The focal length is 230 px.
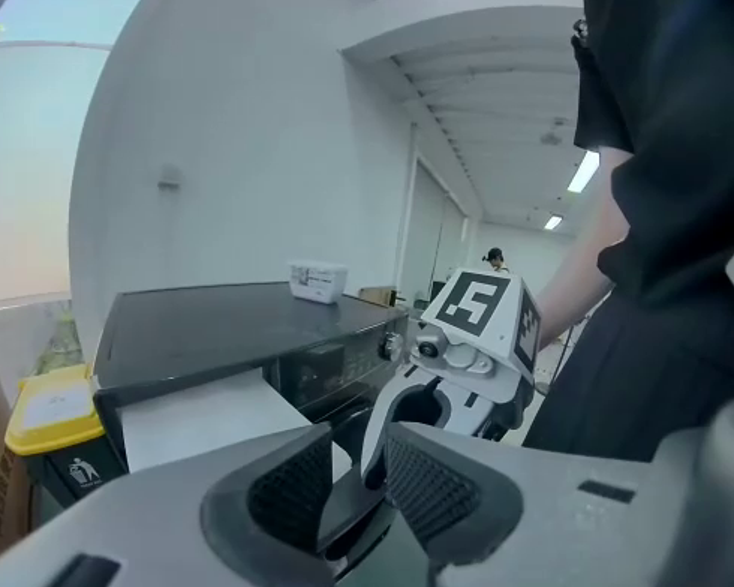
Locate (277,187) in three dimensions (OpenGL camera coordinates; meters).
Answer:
(-0.444, 0.546, -1.056)

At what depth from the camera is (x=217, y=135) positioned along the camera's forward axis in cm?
74.6

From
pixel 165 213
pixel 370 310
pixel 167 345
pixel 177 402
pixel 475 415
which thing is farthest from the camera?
pixel 165 213

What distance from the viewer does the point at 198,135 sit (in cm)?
68.2

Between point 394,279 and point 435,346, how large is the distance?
83.87 inches

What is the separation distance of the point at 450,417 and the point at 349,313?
35.8 cm

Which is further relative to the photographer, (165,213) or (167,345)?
(165,213)

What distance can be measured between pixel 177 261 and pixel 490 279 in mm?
1025

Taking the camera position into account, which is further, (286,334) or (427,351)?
(286,334)

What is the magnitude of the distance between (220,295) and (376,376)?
42.3 centimetres

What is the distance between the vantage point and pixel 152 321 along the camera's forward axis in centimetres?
28.1

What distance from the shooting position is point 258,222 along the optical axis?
3.310ft

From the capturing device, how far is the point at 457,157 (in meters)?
2.928

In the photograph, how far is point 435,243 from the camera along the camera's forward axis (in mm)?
3639

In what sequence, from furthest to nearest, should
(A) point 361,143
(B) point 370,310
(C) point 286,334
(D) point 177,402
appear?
(A) point 361,143
(B) point 370,310
(C) point 286,334
(D) point 177,402

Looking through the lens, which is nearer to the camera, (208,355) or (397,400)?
(397,400)

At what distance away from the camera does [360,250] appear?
69.05 inches

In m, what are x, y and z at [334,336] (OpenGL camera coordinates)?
(-0.050, -0.067, -0.346)

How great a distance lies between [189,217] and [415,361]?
998 millimetres

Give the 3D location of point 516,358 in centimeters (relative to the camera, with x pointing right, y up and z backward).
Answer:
(10.3, -4.3, -13.7)

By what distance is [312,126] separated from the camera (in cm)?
112.4

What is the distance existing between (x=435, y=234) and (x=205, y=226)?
10.889 ft

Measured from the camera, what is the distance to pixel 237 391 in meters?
0.214
